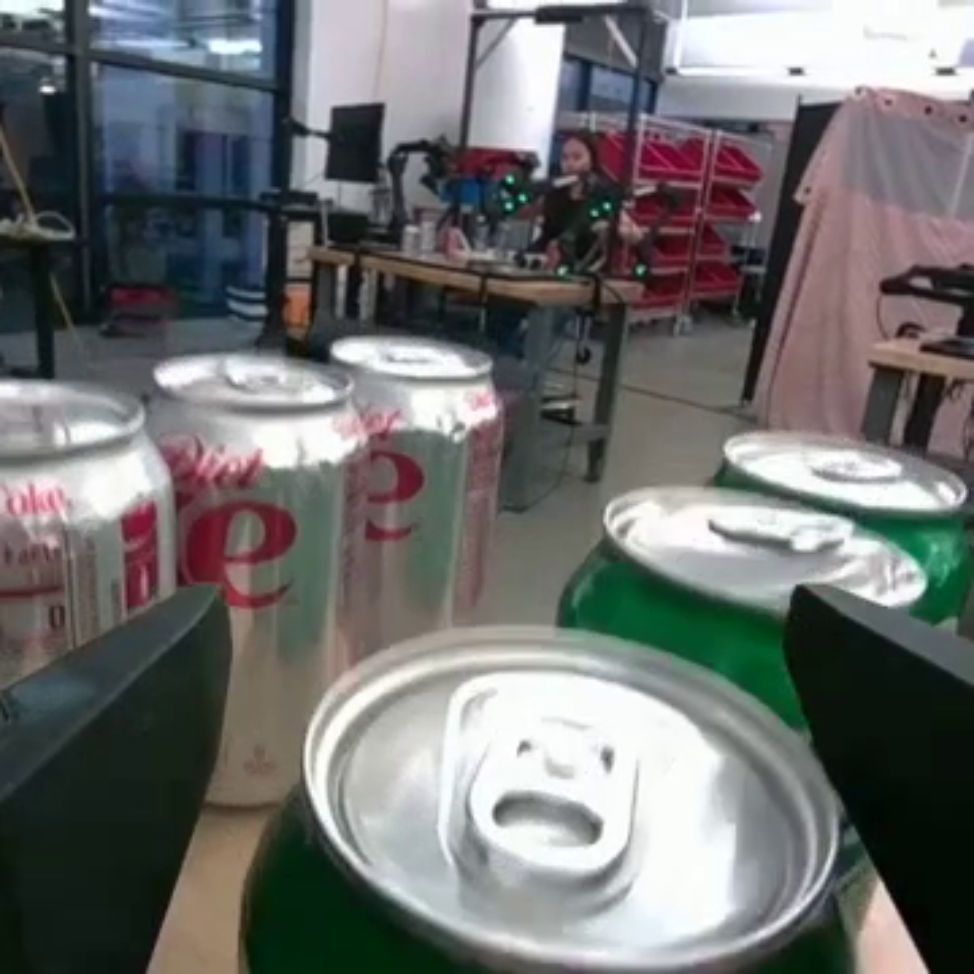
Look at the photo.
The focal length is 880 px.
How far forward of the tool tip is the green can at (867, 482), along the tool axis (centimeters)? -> Approx. 9.0 cm
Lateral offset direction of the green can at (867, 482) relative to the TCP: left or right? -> Right
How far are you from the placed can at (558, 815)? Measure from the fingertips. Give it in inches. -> Approx. 1.1 in
